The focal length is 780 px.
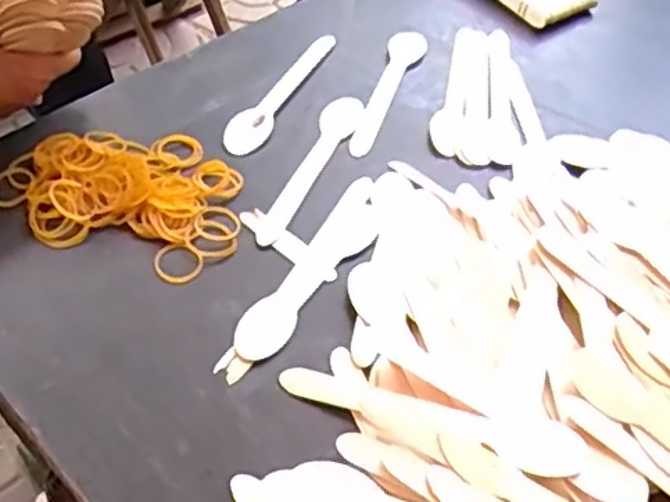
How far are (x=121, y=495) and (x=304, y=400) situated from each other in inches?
4.03

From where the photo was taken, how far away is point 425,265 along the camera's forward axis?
46.7 cm

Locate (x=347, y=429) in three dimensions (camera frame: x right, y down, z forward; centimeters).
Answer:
(0.6, 9.0, 39.5)

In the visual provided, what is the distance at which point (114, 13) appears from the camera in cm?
121.6

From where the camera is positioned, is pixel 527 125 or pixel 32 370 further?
pixel 527 125

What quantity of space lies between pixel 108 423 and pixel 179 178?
0.172 m

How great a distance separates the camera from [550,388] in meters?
0.405

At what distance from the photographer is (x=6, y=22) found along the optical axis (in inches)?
17.80

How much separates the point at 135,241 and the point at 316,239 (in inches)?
4.38

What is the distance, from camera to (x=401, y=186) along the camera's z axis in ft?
1.697

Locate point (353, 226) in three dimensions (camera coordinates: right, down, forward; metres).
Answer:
(0.011, -0.015, 0.489)

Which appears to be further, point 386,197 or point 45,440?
point 386,197

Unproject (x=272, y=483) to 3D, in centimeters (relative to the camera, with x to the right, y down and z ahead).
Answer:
(-3.0, 11.2, 37.3)

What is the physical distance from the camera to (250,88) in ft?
1.859

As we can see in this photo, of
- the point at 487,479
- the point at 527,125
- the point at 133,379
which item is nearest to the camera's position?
the point at 487,479

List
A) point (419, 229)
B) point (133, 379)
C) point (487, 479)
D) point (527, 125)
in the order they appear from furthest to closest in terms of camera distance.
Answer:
point (527, 125) → point (419, 229) → point (133, 379) → point (487, 479)

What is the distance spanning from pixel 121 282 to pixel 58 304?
0.121 ft

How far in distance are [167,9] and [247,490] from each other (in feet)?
3.585

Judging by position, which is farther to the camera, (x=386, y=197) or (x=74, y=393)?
(x=386, y=197)

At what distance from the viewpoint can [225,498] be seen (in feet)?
1.224

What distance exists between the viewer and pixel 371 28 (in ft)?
2.080

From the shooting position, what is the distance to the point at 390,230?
48.8 cm

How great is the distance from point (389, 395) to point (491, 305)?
0.264 feet
